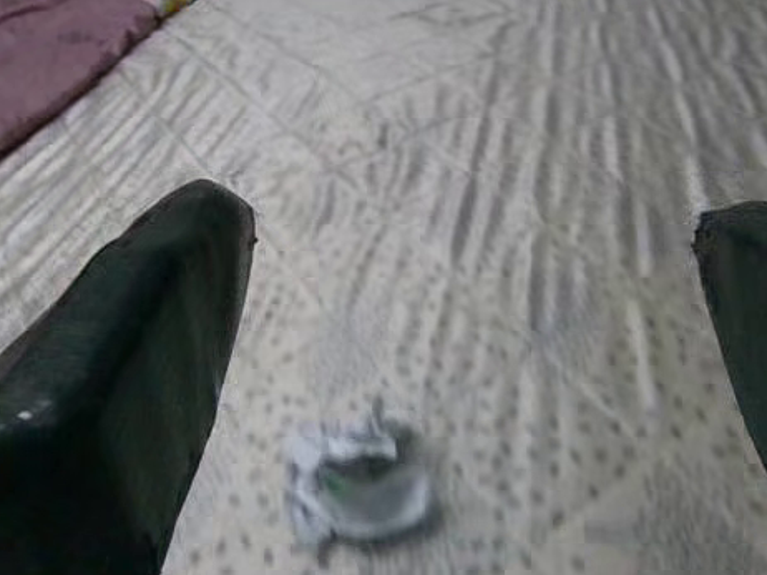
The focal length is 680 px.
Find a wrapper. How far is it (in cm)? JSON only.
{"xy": [361, 487], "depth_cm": 35.1}
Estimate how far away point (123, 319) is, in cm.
6.4
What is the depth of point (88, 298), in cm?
6.6
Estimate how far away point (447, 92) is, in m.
0.755
